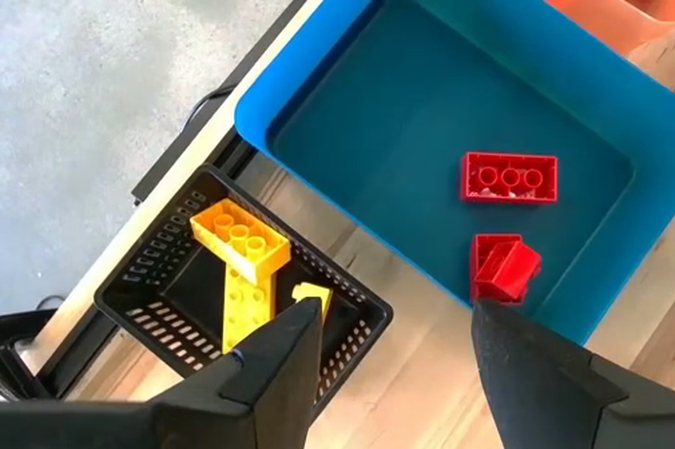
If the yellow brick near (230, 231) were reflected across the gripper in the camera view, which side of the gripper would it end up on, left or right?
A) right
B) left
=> A)
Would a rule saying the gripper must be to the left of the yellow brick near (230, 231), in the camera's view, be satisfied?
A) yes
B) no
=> B)
